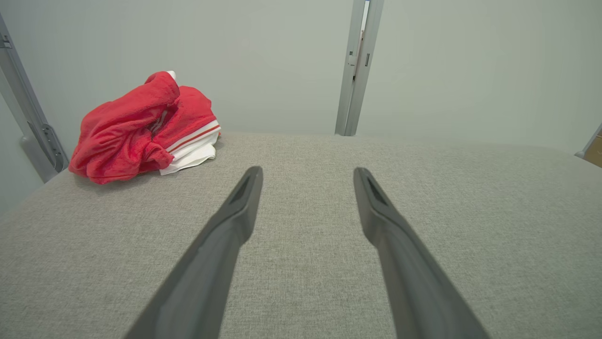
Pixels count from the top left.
Question: Camera distance of the point at [445, 45]?
A) 138.2 cm
B) 65.6 cm
Answer: B

Question: Which of the point at [540, 40] and the point at [549, 172] is at the greater distance from the camera?
A) the point at [540, 40]
B) the point at [549, 172]
Answer: A

Question: I need to know: is the point at [214, 304] nearer the camera than the point at [164, 66] is?
A) No
B) Yes
Answer: B

Question: Could you estimate how far the point at [244, 26] is from the camera?
A) 61.7 cm
B) 13.5 cm
C) 22.5 cm
D) 37.2 cm
Answer: A

Question: How far away from the viewer does the point at [296, 22] sit?
A) 41.2 cm
B) 61.8 cm
Answer: B

Question: Between the point at [549, 172] and the point at [296, 22], what's the distance?
A) 65.2 cm
B) 142.8 cm
Answer: A

Question: Taking depth into account, what's the distance between the point at [445, 45] and the point at [244, 26]?
A) 33.0 cm
B) 57.8 cm
Answer: B

